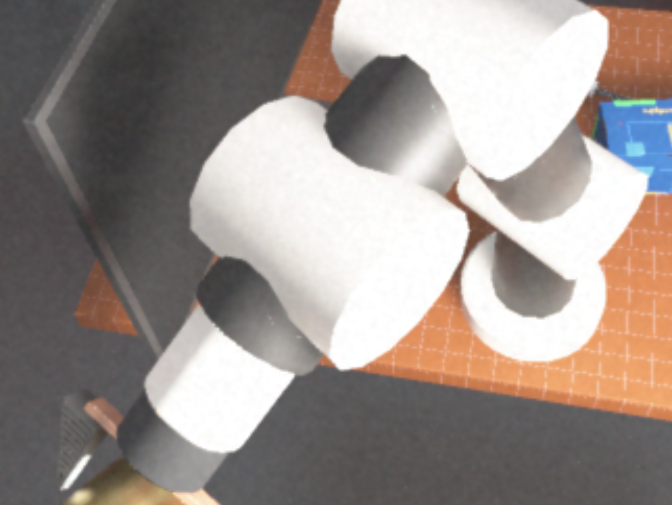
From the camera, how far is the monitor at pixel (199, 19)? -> around 74.5 centimeters
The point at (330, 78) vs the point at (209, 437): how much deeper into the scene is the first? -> around 60.1 centimeters
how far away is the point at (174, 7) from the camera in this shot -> around 69.5 centimeters
